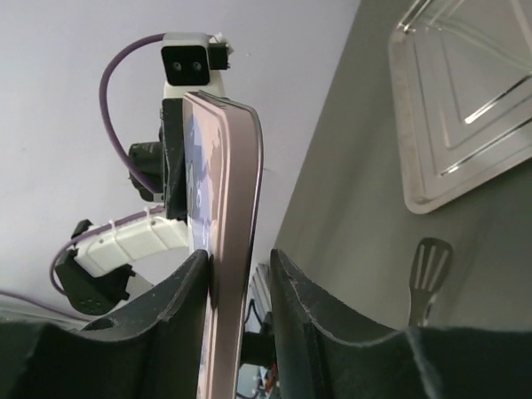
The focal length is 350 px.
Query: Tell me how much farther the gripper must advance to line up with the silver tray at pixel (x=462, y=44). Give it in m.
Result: about 0.331 metres
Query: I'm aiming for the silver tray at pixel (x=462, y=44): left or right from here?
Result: right
